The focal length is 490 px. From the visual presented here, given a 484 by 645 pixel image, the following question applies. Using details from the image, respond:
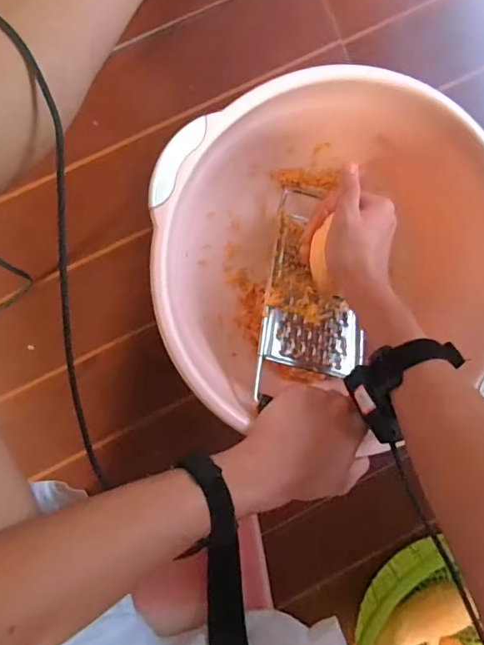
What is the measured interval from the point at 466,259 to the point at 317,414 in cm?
23.9

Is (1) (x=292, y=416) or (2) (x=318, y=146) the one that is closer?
(1) (x=292, y=416)

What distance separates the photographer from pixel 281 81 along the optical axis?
1.361ft

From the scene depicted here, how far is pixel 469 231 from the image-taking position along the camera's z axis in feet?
1.716

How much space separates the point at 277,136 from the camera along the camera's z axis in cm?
53.8

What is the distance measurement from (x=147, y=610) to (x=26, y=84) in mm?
440

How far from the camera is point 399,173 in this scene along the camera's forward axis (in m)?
0.561

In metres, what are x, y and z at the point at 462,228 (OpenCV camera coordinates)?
(0.233, -0.103, 0.530)

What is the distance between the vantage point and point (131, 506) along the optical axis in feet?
1.075

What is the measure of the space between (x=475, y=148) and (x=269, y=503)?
14.62 inches

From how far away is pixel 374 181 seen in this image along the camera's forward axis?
593mm

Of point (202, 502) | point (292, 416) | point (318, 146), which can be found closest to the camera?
point (202, 502)

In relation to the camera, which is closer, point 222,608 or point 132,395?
point 222,608

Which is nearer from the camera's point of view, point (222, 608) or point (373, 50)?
point (222, 608)

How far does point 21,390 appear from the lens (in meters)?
0.537

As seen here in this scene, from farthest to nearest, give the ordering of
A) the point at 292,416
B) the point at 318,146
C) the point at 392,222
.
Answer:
the point at 318,146
the point at 392,222
the point at 292,416

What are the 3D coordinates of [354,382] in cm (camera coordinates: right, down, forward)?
(10.3, 5.2, 47.0)

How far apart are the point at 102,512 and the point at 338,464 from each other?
21.6cm

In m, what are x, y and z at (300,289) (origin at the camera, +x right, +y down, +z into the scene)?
(0.062, -0.038, 0.534)

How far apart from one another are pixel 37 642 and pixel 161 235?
0.945ft

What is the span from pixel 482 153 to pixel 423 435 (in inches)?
10.81

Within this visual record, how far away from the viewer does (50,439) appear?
1.854ft

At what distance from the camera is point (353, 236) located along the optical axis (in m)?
0.458
